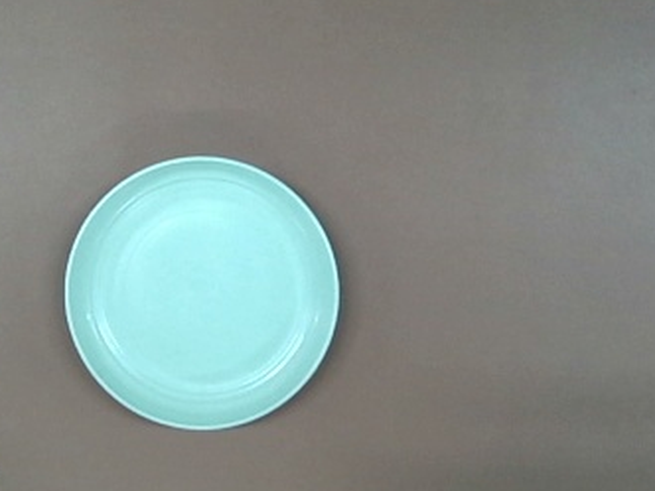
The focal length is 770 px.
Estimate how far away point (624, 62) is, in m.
0.553
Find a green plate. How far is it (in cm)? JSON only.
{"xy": [202, 292], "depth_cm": 57.4}
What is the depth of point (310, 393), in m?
0.579
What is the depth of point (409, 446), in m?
0.577
